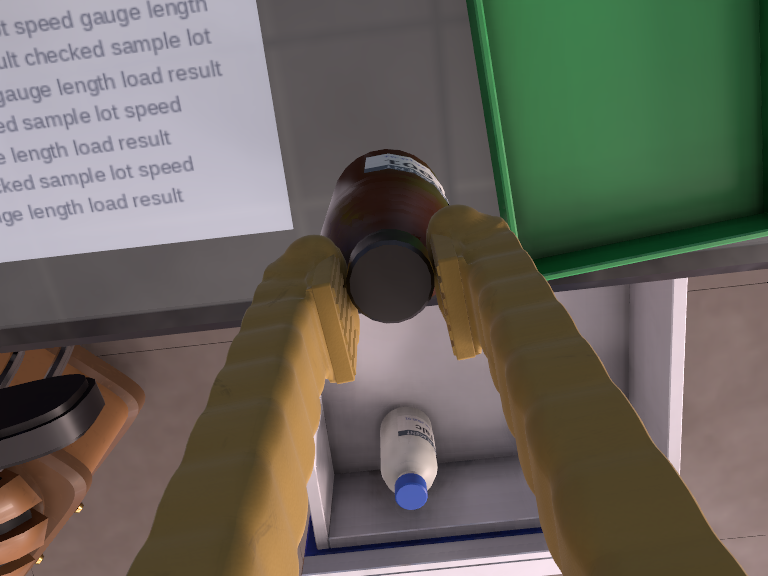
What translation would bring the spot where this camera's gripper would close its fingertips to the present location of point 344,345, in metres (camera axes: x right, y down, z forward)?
(-0.014, 0.019, -0.031)

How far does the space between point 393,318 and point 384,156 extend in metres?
0.10

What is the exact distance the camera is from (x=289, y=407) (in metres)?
0.15

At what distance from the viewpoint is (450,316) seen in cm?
20.0

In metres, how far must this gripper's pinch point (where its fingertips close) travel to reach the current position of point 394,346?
0.45

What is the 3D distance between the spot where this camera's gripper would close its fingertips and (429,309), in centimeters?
43.3

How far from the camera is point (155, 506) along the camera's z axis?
1.48m

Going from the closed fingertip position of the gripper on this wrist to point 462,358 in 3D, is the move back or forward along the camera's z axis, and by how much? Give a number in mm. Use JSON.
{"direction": "back", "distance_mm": 29}

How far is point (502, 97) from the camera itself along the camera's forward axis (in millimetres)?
366

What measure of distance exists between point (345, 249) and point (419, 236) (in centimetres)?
2.7

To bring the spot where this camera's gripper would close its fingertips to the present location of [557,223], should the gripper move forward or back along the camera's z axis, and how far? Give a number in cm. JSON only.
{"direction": "forward", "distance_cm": 15.7}

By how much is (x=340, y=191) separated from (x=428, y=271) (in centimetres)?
6.5

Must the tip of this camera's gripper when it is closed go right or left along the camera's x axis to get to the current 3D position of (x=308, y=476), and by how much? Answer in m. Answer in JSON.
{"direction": "left", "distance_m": 0.020}

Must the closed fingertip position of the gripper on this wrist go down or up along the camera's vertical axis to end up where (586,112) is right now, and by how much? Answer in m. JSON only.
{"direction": "up", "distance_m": 0.092}

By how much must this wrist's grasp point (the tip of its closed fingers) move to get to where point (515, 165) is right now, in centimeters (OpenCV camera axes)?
(6.9, -6.6, 14.5)

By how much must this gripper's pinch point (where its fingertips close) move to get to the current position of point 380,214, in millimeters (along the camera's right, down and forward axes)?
(-4, -24, 7)

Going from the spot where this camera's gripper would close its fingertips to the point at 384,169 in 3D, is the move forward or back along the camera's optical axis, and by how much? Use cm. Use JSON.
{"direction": "forward", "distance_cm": 3.5}

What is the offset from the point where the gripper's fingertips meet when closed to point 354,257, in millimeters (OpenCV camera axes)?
(-12, -8, -13)

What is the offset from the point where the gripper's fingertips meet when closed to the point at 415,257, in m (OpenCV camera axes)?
(0.007, -0.008, -0.014)

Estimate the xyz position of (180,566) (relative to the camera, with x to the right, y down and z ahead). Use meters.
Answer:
(-0.029, 0.040, 0.098)
